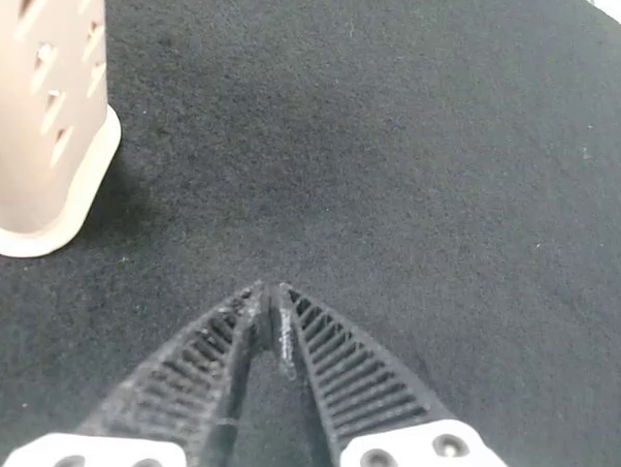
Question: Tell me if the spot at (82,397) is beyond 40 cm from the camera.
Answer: No.

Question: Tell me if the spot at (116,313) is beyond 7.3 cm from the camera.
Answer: Yes.

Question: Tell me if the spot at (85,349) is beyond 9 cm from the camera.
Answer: Yes.

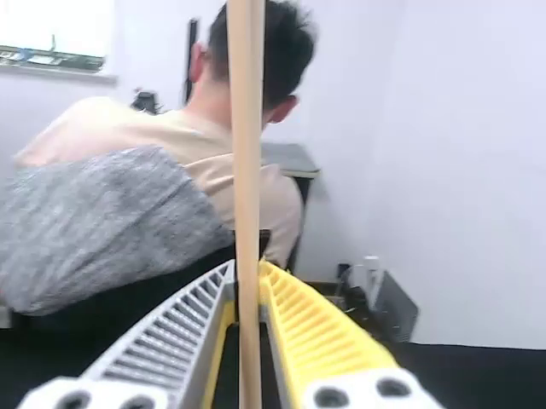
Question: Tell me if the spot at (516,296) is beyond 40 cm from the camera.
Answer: Yes.

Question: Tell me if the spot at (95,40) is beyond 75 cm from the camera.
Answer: Yes.

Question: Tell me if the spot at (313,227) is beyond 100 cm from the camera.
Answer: Yes.

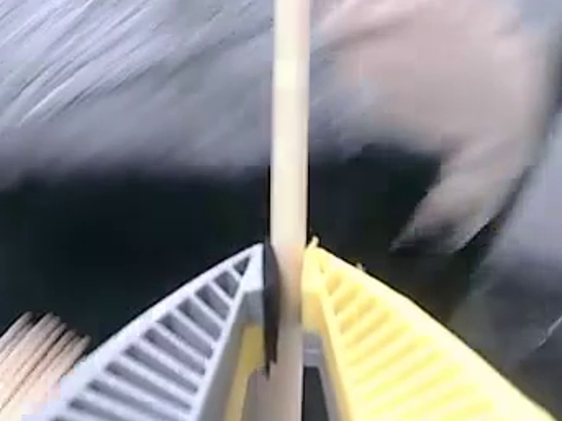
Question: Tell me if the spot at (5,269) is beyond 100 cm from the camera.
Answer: No.

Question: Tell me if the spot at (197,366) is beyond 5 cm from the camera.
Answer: Yes.

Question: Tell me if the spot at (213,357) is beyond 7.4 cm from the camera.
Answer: Yes.

